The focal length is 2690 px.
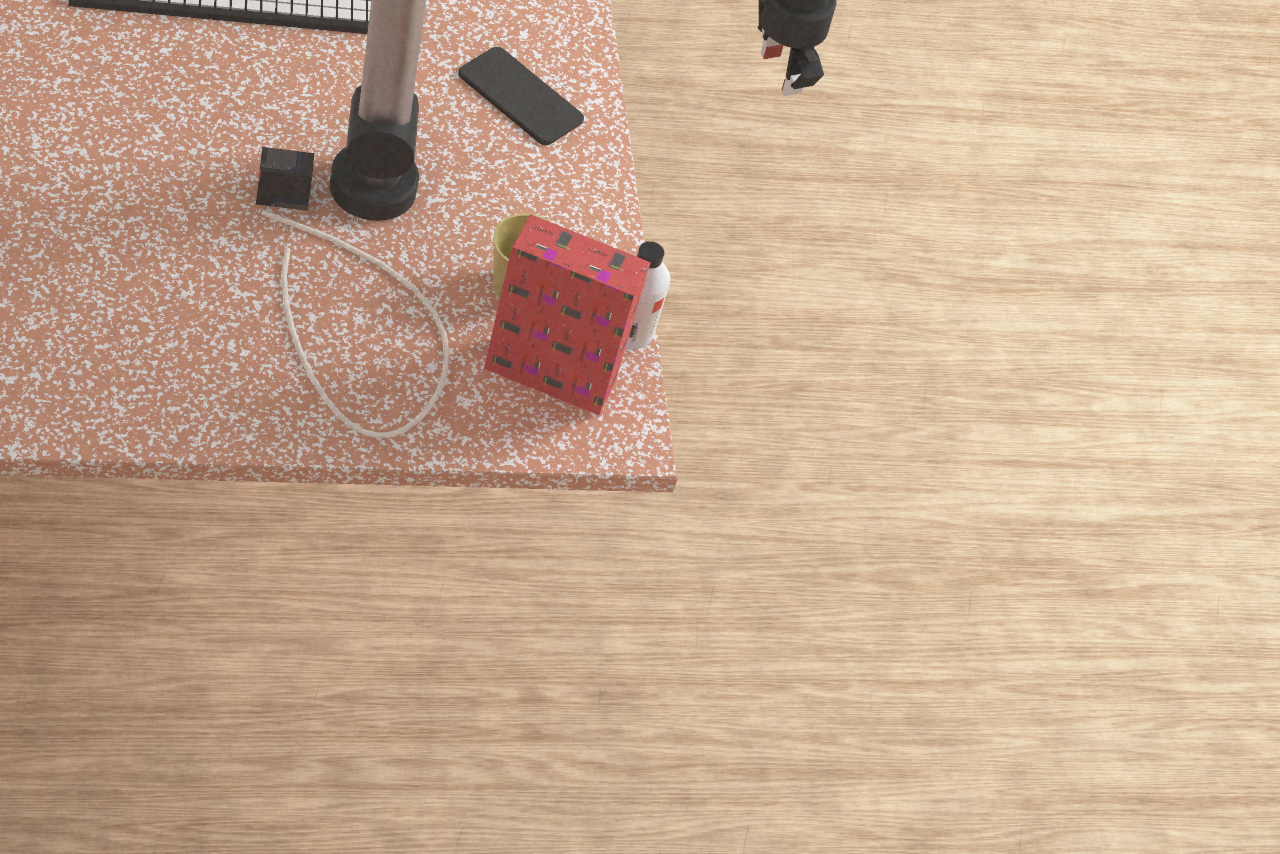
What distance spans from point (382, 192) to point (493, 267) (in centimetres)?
16.6

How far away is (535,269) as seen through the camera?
2956mm

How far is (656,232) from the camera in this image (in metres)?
4.117

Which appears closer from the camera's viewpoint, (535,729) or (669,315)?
(535,729)

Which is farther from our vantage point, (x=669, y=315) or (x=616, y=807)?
(x=669, y=315)

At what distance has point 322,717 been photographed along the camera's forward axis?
348.9cm

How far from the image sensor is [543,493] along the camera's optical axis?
3775 millimetres

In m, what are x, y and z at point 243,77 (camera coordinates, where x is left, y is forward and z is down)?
(0.490, 3.318, -0.432)

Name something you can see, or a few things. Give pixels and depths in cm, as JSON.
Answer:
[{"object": "box", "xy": [285, 178], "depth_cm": 316.0}]

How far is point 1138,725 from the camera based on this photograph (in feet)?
12.226

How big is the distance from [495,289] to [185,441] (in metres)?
0.431

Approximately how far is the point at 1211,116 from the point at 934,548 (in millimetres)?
1106

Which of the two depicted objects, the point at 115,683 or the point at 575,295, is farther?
the point at 115,683

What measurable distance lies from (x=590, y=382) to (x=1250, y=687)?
1.254 m

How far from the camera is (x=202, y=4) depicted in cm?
335.7

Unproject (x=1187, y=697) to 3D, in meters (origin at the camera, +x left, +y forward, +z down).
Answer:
(-0.769, 3.772, 0.380)

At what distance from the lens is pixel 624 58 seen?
433.4cm

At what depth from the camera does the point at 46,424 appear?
9.670 feet
